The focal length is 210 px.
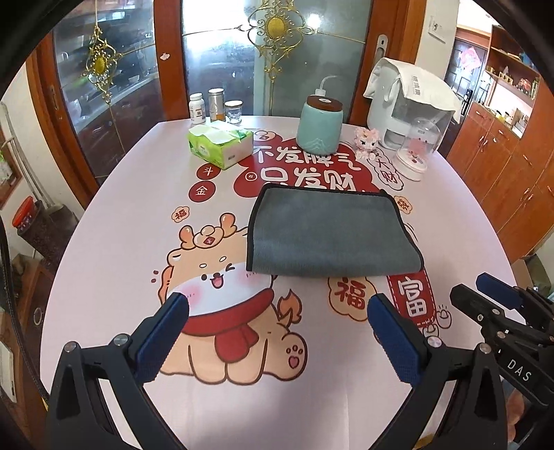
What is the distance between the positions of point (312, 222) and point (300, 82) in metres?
0.565

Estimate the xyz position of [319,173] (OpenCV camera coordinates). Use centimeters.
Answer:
(9.9, -13.9, 46.5)

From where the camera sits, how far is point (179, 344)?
0.235m

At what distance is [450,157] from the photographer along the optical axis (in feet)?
5.235

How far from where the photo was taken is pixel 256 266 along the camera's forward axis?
286 millimetres

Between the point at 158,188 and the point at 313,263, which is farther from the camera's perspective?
the point at 158,188

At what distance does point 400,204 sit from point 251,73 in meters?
0.613

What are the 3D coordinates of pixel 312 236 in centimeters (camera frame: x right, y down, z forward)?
(5.9, 0.3, 33.8)

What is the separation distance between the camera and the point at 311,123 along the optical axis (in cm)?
44.9

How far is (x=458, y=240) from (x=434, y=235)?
91 mm

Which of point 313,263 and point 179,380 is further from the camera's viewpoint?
point 313,263

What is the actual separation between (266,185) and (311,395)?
1.133 feet

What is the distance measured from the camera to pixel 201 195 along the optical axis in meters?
0.400

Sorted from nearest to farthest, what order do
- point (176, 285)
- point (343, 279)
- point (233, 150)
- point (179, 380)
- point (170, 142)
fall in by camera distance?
point (179, 380)
point (176, 285)
point (343, 279)
point (233, 150)
point (170, 142)

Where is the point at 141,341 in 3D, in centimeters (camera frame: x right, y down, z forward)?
(-5.4, 4.3, 6.5)

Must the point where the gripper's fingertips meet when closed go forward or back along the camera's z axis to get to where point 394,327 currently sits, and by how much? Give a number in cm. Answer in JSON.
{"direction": "back", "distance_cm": 5.2}

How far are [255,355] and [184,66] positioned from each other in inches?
32.21

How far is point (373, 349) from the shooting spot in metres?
0.244

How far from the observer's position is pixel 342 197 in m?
0.403

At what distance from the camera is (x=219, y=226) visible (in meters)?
0.356

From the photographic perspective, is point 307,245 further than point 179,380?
Yes

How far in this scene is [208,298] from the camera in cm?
28.0

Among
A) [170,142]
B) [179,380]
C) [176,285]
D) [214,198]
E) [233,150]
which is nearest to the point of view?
[179,380]

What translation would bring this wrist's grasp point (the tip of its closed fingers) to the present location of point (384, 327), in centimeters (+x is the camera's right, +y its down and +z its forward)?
(5.4, 1.1, -4.3)

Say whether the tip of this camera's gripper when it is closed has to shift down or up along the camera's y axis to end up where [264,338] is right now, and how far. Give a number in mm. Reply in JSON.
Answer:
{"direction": "down", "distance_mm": 100}

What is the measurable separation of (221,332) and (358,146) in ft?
1.752

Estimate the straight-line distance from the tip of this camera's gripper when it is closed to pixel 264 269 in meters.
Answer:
0.159
